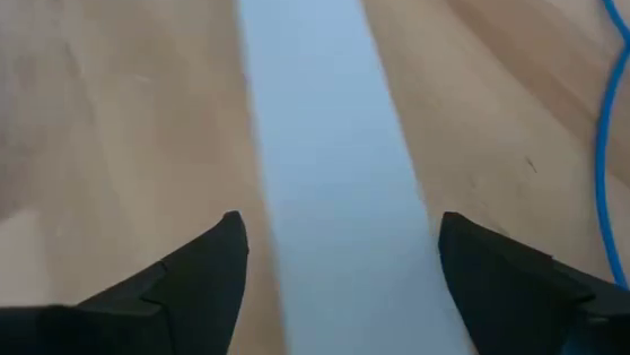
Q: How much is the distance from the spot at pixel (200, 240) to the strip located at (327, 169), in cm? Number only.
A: 5.8
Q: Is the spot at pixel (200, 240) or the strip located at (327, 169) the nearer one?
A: spot at pixel (200, 240)
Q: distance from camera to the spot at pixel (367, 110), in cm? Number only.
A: 13.2
